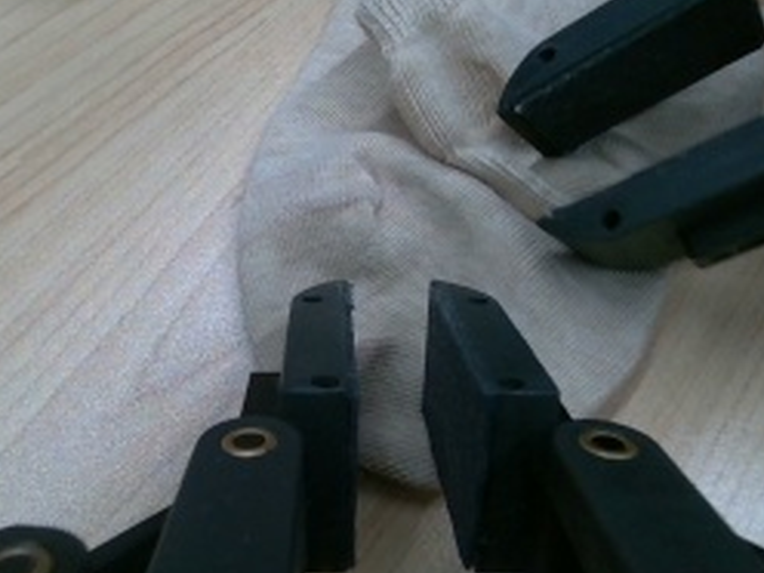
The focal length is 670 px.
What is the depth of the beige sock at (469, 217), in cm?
12.4
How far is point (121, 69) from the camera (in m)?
0.147
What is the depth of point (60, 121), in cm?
14.1
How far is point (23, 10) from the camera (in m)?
0.155
